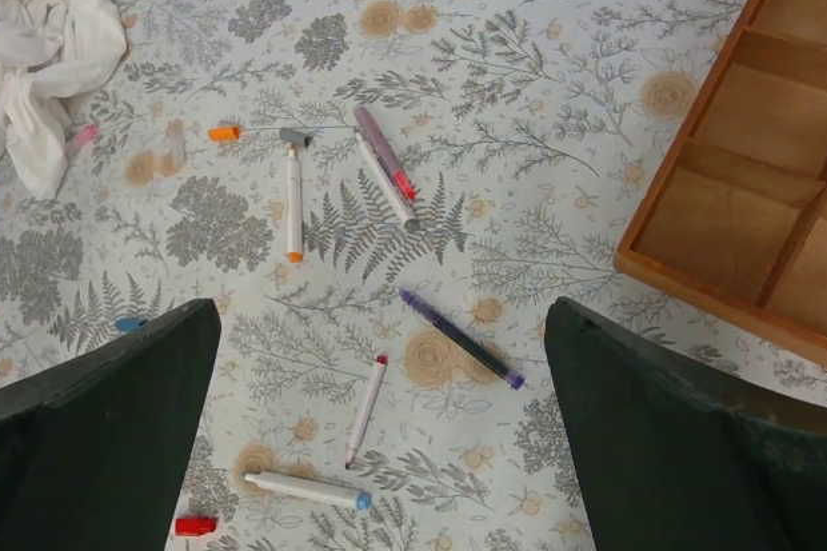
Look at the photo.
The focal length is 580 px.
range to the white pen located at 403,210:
47 centimetres
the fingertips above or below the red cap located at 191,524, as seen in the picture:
Above
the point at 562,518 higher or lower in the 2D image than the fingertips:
Lower
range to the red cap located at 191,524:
46 centimetres
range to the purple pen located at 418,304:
45 centimetres
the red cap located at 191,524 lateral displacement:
Left 15 centimetres
